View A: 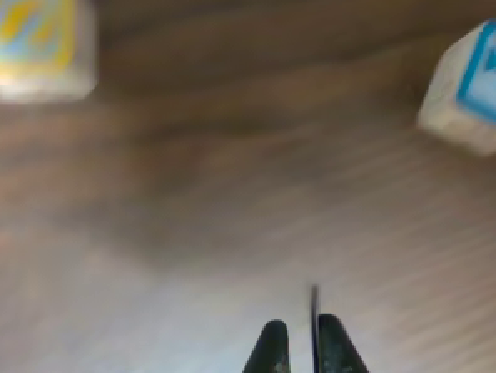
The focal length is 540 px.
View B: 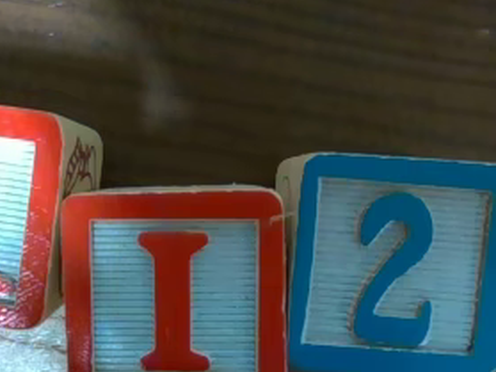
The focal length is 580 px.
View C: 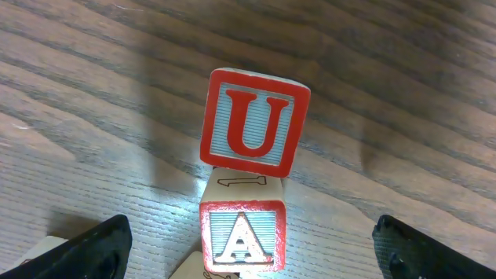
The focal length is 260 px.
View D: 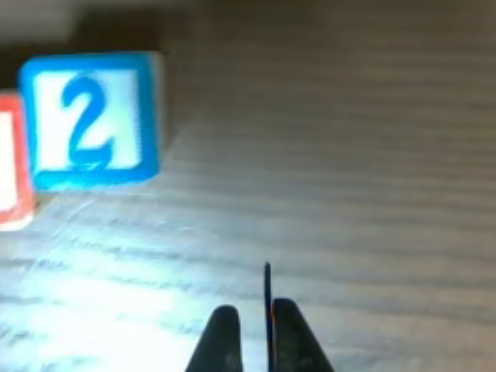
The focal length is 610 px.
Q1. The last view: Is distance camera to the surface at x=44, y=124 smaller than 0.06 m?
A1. No.

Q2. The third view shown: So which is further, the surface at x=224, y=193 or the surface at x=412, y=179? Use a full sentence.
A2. In terms of distance to the camera, between the surface at x=224, y=193 and the surface at x=412, y=179 the larger belongs to the surface at x=412, y=179.

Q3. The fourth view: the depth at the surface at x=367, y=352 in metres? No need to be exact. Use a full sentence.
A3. Judging by eye, the surface at x=367, y=352 is 0.19 m from the camera.

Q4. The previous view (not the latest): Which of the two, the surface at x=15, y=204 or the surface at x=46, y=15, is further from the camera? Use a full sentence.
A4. Checking the surface at x=15, y=204 against the surface at x=46, y=15, the farther from the camera turns out to be the surface at x=15, y=204.

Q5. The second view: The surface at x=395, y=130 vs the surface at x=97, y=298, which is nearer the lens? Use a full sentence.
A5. The surface at x=395, y=130 and the surface at x=97, y=298 differ in depth, and the closer of them is the surface at x=97, y=298.

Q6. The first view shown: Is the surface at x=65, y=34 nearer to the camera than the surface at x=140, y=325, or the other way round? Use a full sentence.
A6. In the depth comparison of the surface at x=140, y=325 and the surface at x=65, y=34, the closer one is the surface at x=65, y=34.

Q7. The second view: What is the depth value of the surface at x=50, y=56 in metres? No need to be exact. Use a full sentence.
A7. Looking through the camera, the surface at x=50, y=56 is about 0.10 m away.

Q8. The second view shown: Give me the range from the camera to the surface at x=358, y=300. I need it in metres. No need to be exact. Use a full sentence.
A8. The camera depth at the surface at x=358, y=300 is 0.08 m.

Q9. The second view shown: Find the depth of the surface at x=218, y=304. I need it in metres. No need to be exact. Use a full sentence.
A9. From where the picture was taken, the surface at x=218, y=304 is about 0.08 m away.

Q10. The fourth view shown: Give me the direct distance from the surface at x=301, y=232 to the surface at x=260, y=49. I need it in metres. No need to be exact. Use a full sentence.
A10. The straight-line distance between the surface at x=301, y=232 and the surface at x=260, y=49 is 0.05 m.

